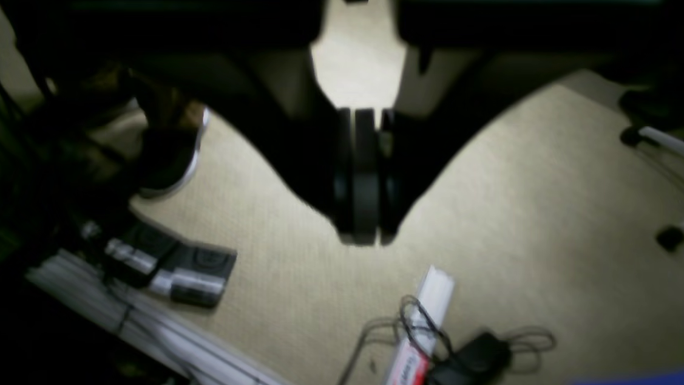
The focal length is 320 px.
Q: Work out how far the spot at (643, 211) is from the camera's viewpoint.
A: About 0.974 metres.
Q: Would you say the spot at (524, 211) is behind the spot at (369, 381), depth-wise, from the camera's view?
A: Yep.
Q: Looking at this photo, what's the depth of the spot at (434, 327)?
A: About 0.669 metres.
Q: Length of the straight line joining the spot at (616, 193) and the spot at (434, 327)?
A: About 0.798 metres.
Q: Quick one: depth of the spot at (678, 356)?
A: About 0.734 metres.
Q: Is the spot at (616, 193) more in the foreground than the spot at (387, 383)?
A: Nope.
